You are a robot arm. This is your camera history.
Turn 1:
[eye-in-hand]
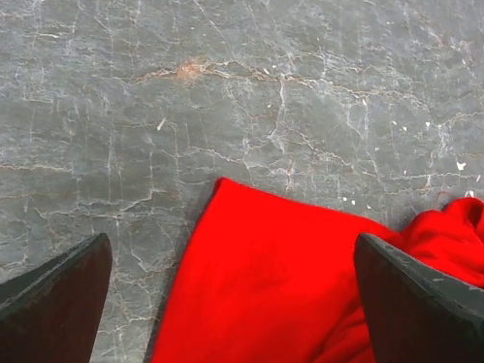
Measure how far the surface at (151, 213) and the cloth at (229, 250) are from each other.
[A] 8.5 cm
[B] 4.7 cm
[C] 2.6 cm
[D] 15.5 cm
B

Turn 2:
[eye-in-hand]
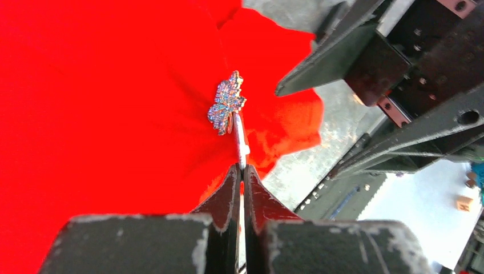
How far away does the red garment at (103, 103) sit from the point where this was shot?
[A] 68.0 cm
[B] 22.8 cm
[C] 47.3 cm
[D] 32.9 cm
B

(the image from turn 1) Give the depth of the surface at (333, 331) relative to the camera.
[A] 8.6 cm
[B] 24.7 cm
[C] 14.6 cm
B

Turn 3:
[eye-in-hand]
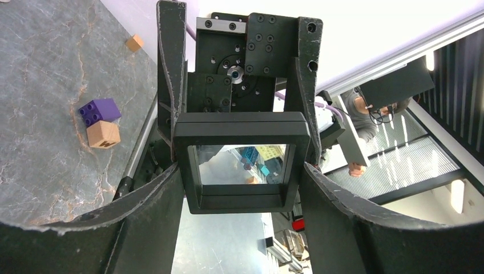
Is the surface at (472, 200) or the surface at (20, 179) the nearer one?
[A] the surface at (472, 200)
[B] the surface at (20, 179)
B

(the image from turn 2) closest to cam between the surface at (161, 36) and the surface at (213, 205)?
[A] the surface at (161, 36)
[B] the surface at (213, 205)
B

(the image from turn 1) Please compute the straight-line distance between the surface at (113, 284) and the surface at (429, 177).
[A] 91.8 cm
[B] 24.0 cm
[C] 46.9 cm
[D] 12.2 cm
B

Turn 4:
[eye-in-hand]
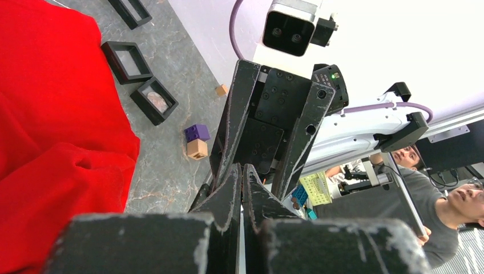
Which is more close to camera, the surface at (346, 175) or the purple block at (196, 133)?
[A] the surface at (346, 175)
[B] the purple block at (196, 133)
B

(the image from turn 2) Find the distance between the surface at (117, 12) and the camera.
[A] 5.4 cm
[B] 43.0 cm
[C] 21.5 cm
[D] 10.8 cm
C

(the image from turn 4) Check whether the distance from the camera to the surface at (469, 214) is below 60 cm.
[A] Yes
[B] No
B

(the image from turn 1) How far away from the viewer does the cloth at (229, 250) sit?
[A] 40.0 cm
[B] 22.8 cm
B

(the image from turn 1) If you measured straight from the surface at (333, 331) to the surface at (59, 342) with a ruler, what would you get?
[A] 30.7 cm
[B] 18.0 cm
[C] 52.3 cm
B

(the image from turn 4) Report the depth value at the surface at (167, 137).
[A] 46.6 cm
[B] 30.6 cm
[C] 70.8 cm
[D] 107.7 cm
A

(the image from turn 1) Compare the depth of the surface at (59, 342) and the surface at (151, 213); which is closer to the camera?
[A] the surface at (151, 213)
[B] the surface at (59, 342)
B

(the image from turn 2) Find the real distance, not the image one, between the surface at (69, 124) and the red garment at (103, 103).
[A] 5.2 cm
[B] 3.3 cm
B

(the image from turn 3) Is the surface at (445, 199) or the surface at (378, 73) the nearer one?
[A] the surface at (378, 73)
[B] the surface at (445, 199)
A

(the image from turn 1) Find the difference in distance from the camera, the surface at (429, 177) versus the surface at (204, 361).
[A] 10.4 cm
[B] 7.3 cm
A

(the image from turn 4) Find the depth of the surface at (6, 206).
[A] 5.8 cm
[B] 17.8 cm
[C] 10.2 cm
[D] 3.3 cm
B

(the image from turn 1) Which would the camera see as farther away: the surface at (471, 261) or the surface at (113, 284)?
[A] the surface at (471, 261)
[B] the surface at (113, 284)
A

